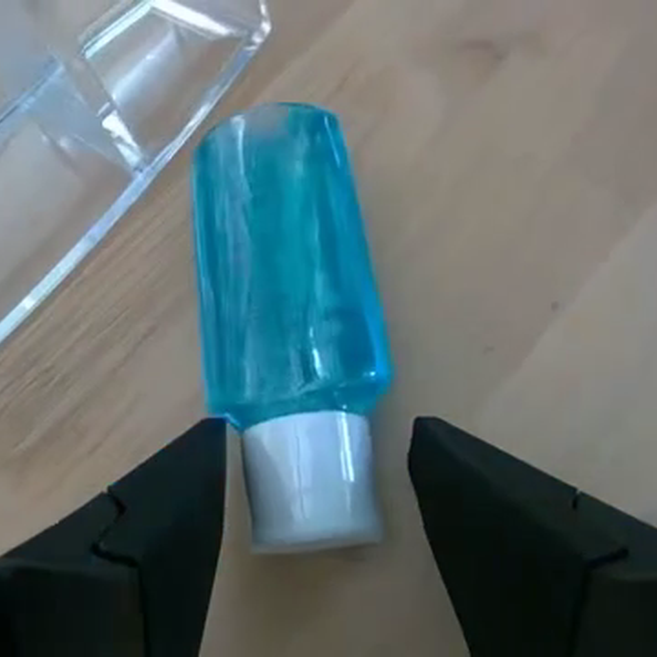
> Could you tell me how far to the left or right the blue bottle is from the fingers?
Left 0.5 centimeters.
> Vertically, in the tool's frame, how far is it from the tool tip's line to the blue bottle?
Up 1.8 centimeters.
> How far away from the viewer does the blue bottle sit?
9.3 centimeters.
